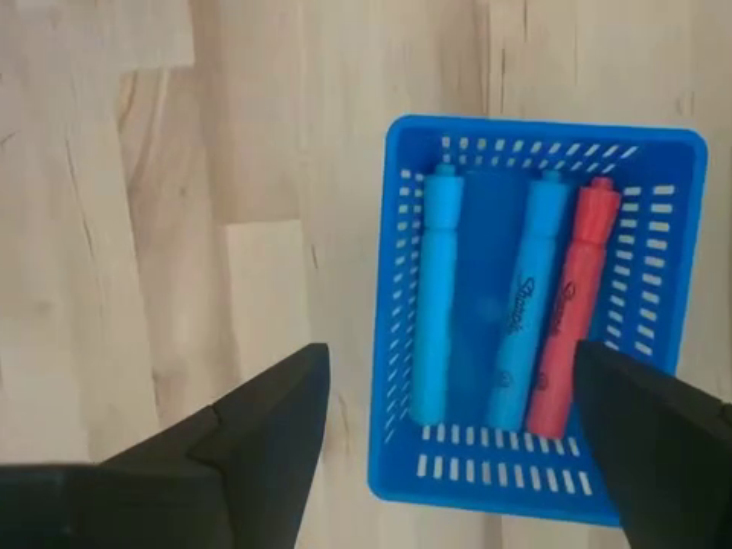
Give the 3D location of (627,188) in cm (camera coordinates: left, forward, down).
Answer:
(-11.4, 20.6, -3.8)

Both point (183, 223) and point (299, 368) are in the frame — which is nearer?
point (299, 368)

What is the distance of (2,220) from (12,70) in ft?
0.261

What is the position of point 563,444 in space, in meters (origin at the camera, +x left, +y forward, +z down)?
(-0.095, 0.227, 0.081)

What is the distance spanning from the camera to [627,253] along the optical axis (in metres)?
0.206

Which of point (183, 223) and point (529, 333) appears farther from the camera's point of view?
point (183, 223)

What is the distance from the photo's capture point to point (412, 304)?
0.232 m

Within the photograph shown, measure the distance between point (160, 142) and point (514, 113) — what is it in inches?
7.02

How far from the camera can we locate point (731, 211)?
21.3cm

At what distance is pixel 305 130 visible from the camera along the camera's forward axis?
24.7 cm

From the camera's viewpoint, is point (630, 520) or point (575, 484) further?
point (575, 484)

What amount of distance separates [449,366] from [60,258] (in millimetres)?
220

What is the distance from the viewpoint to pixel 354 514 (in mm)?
272

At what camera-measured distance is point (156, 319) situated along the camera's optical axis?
0.912ft

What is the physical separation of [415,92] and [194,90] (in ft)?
0.366

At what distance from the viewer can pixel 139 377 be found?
0.936 feet

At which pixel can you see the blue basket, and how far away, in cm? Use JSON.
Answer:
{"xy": [536, 153], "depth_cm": 19.5}

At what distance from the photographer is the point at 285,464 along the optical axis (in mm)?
78
